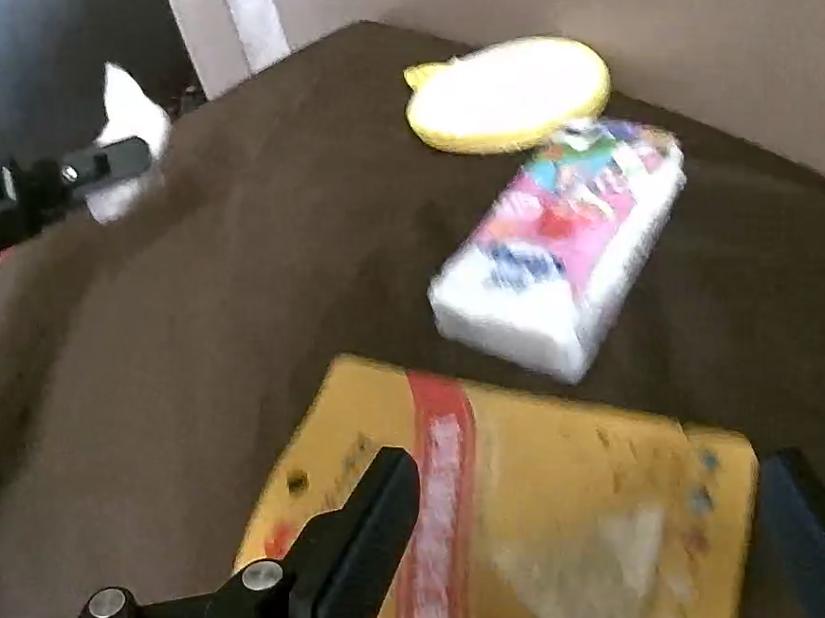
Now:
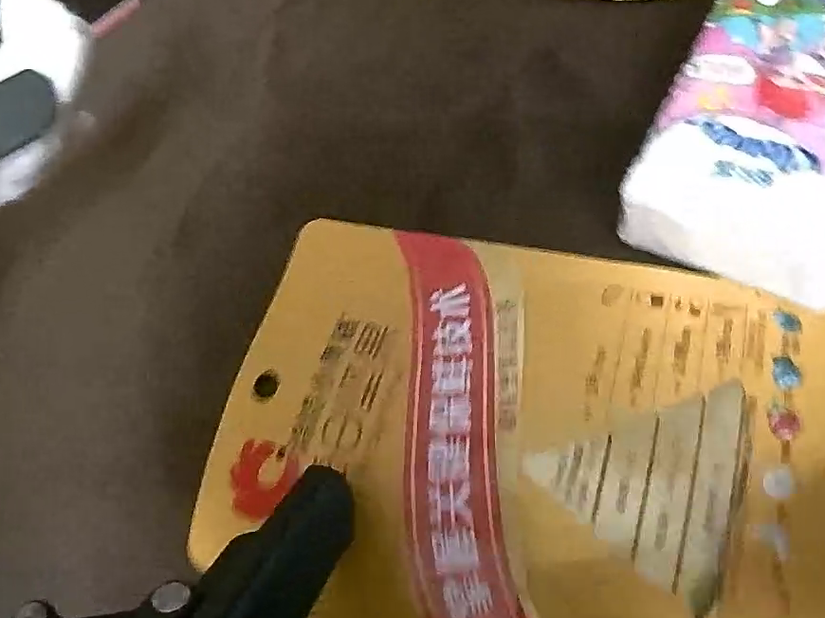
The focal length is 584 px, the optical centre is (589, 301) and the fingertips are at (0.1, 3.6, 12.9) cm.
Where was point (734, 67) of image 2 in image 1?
[527, 203]
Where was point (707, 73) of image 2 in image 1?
[507, 209]
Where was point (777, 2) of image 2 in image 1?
[586, 145]
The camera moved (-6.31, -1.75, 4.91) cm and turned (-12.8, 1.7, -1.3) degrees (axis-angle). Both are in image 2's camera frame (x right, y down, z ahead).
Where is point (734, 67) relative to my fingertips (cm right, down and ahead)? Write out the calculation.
Same point in image 1: (527, 203)
Lens distortion: large, but it has little effect on this depth
Corrected for the turn = (527, 203) rotated by (12.8, -1.7, 1.3) degrees = (509, 59)
Parallax in x = 509 - 734 = -225 px
Pixels from centre = 509 - 589 = -80 px
Depth = (focal length * move right - pixels from centre * move ahead) / parallax = (584 * (-6.31) - (-80) * 4.91) / (-225) = (-3685.04 - (-392.8)) / (-225) = -3292.24 / (-225) = 14.6 cm
Right of the camera ~ 4.0 cm
Down from the camera ~ -6.4 cm
Offset = (right, down, depth) - fingertips = (4.0, -6.4, 14.6) - (0.1, 3.6, 12.9) = (3.9, -10.0, 1.7) cm
Between the fingers? no
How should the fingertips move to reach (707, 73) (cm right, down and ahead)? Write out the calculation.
Same point in image 1: (507, 209)
Lens distortion: large, but it has little effect on this depth
Corrected for the turn = (507, 209) rotated by (12.8, -1.7, 1.3) degrees = (487, 65)
Parallax in x = 487 - 707 = -220 px
Pixels from centre = 487 - 589 = -102 px
Depth = (focal length * move right - pixels from centre * move ahead) / parallax = (584 * (-6.31) - (-102) * 4.91) / (-220) = (-3685.04 - (-500.82)) / (-220) = -3184.22 / (-220) = 14.5 cm
Right of the camera ~ 3.2 cm
Down from the camera ~ -6.1 cm
Offset = (right, down, depth) - fingertips = (3.2, -6.1, 14.5) - (0.1, 3.6, 12.9) = (3.1, -9.7, 1.6) cm
Between the fingers? no
